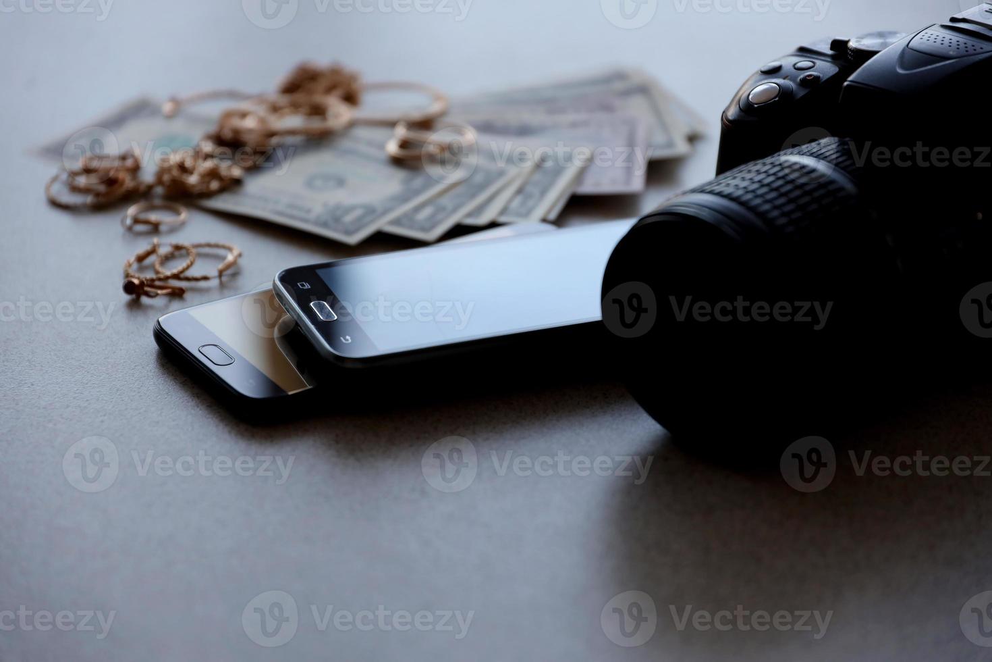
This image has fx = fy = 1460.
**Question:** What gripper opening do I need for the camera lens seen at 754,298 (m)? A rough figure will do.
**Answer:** 0.08

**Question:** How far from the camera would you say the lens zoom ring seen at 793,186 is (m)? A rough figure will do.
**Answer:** 0.43

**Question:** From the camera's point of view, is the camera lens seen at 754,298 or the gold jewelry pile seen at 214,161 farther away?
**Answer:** gold jewelry pile

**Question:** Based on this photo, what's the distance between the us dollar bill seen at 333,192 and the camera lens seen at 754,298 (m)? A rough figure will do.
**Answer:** 0.24

